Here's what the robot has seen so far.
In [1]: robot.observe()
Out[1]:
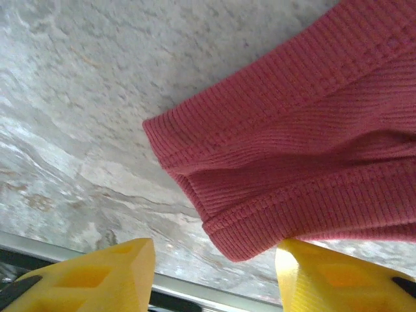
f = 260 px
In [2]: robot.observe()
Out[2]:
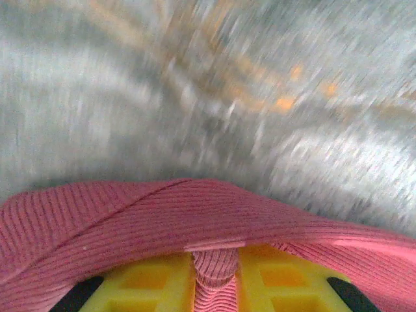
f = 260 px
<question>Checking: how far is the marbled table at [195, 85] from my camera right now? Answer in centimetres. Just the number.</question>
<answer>7.8</answer>
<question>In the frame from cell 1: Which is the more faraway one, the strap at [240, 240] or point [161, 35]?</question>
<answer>strap at [240, 240]</answer>
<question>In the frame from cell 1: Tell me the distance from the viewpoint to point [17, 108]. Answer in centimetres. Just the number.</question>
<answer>10.8</answer>
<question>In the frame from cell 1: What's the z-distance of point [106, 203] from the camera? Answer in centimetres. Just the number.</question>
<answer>14.0</answer>
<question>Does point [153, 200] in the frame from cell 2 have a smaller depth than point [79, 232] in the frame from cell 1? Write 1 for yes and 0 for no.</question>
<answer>1</answer>
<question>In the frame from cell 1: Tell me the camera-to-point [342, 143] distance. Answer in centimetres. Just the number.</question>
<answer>8.4</answer>
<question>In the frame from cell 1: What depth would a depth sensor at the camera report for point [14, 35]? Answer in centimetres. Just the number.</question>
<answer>8.7</answer>
